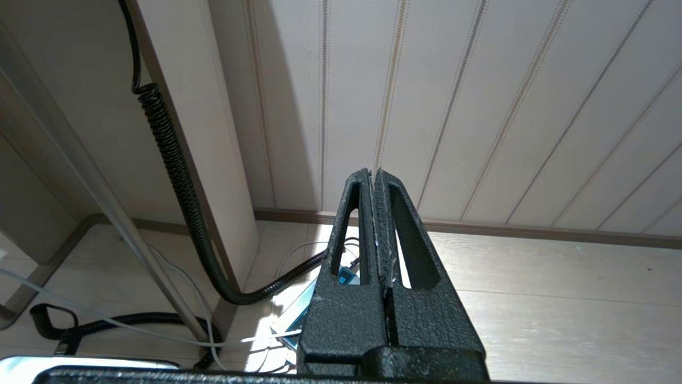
- Which of these is closer to the viewer: pixel (613, 319) or pixel (528, 30)?
- Pixel (528, 30)
- Is pixel (620, 115) more than 10 in from where the picture was taken? (Y/N)
- Y
- What distance is pixel (260, 277) from the camera at?
- Roughly 33.0 in
- I'd like to know which is nearer the camera: pixel (228, 286) or pixel (497, 21).
- Pixel (497, 21)
- Tell me the distance from the viewpoint to pixel (300, 87).
- Roughly 25.0 in
